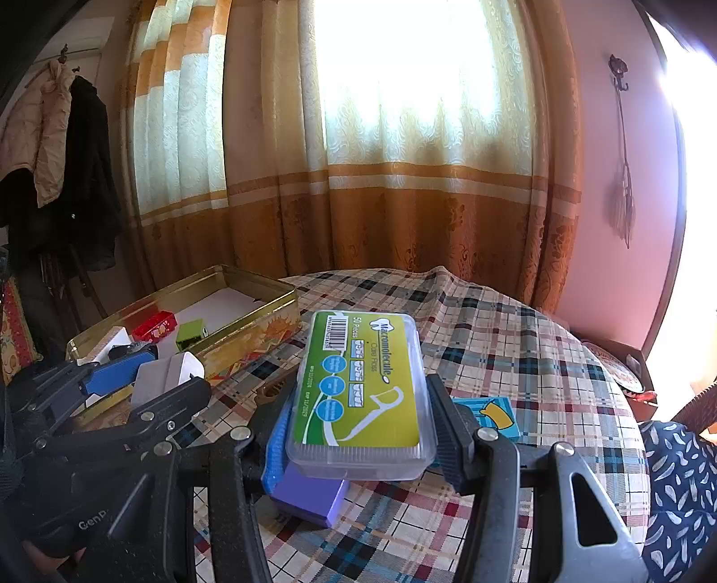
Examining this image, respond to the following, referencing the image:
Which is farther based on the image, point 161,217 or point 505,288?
point 161,217

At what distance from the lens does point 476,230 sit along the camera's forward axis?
61.8 cm

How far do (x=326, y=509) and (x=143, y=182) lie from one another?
5.063 ft

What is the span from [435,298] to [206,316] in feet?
1.044

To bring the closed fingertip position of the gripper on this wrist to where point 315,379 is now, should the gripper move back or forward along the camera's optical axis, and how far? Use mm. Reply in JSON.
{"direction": "back", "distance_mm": 27}

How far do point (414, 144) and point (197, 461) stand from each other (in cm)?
70.0

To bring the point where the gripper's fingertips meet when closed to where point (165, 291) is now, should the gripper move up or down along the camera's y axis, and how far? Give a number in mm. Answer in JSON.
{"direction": "up", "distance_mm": 62}

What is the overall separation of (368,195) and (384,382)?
65.4cm

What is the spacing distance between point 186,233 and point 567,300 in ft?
4.650

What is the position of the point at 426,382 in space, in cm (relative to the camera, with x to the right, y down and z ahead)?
(2.6, 2.9, 10.6)

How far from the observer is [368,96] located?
54.4 cm

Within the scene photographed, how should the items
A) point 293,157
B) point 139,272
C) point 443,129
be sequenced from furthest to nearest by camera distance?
point 139,272 > point 293,157 > point 443,129

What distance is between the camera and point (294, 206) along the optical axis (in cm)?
75.3

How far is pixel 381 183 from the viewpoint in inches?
25.14

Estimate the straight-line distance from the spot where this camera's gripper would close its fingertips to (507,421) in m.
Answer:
0.107

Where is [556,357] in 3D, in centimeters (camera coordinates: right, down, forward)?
(20.6, 5.1, 23.5)

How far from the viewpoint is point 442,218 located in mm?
605

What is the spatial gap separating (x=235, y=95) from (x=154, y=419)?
0.844 meters

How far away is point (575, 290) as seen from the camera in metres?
0.624

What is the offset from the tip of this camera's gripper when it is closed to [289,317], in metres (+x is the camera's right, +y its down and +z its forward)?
(-0.082, -0.027, 0.172)

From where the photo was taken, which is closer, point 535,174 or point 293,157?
point 535,174

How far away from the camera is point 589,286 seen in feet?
1.966

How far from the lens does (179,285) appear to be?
347mm

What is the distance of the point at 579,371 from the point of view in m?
0.208

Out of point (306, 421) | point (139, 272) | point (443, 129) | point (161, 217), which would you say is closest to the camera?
point (306, 421)

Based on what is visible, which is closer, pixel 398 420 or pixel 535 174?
pixel 398 420

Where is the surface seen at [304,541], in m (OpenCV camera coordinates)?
(-0.034, 0.138, 0.117)
